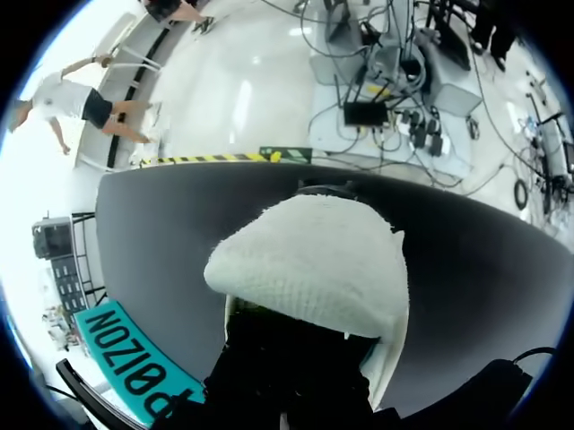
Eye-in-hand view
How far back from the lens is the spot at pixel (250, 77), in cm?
98.8 cm
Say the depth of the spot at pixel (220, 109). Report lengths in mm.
1072 mm
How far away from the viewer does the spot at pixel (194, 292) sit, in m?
0.193 m
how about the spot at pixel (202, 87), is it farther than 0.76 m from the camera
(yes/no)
yes
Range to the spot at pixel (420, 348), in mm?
114 mm
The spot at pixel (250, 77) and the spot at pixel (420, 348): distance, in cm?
143.4 cm
